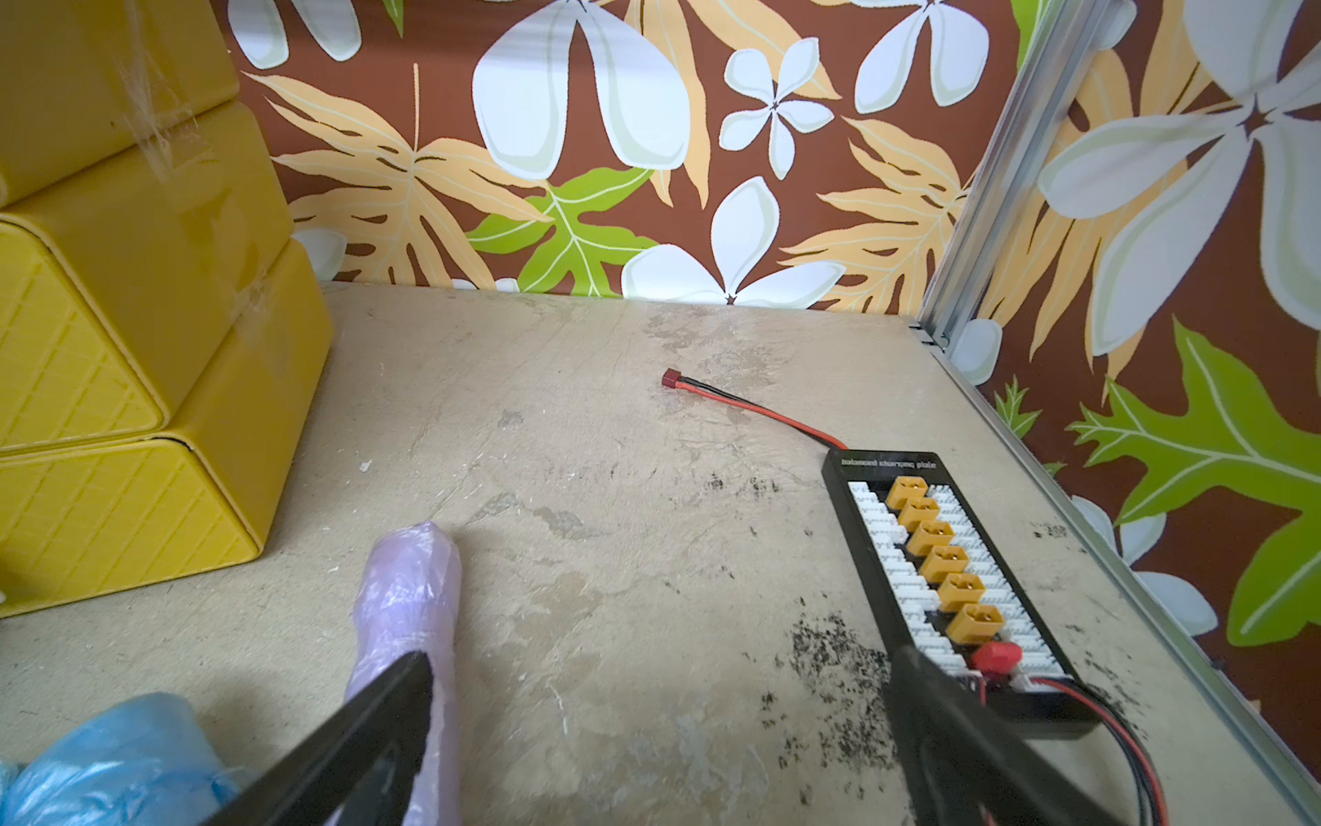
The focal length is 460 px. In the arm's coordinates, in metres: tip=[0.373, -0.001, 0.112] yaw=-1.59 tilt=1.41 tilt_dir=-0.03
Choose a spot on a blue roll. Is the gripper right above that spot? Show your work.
Blue roll: pixel (122, 758)
Spot straight below the gripper: below the image
Offset right in the image ~ -0.157 m
Offset up in the image ~ 0.007 m
Image right, in the arm's axes = (cos(yaw), sin(yaw)) = (cos(-1.59), sin(-1.59)) = (-0.019, -1.000)
Image up, in the arm's axes = (-sin(yaw), cos(yaw)) = (1.000, -0.019)
Move = offset right * image right + offset up * image up = -0.157 * (-0.019, -1.000) + 0.007 * (1.000, -0.019) = (0.010, 0.157) m
Goal = tip + move = (0.373, -0.001) + (0.010, 0.157) = (0.383, 0.156) m
Distance to move = sqrt(0.010**2 + 0.157**2) = 0.157 m
Lined up (within 0.02 m)? 0.157 >= 0.02, so no
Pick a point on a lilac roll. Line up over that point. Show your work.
Lilac roll: pixel (411, 592)
Spot straight below the gripper: below the image
Offset right in the image ~ -0.093 m
Offset up in the image ~ 0.059 m
Image right, in the arm's axes = (cos(yaw), sin(yaw)) = (cos(-1.59), sin(-1.59)) = (-0.019, -1.000)
Image up, in the arm's axes = (-sin(yaw), cos(yaw)) = (1.000, -0.019)
Move = offset right * image right + offset up * image up = -0.093 * (-0.019, -1.000) + 0.059 * (1.000, -0.019) = (0.061, 0.092) m
Goal = tip + move = (0.373, -0.001) + (0.061, 0.092) = (0.434, 0.091) m
Distance to move = sqrt(0.061**2 + 0.092**2) = 0.110 m
Already lined up (within 0.02 m)? 0.110 >= 0.02, so no
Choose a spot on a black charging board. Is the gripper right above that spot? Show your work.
Black charging board: pixel (943, 573)
Spot straight below the gripper: below the image
Offset right in the image ~ 0.138 m
Offset up in the image ~ 0.088 m
Image right, in the arm's axes = (cos(yaw), sin(yaw)) = (cos(-1.59), sin(-1.59)) = (-0.019, -1.000)
Image up, in the arm's axes = (-sin(yaw), cos(yaw)) = (1.000, -0.019)
Move = offset right * image right + offset up * image up = 0.138 * (-0.019, -1.000) + 0.088 * (1.000, -0.019) = (0.085, -0.140) m
Goal = tip + move = (0.373, -0.001) + (0.085, -0.140) = (0.458, -0.141) m
Distance to move = sqrt(0.085**2 + (-0.140)**2) = 0.164 m
Lined up (within 0.02 m)? 0.164 >= 0.02, so no
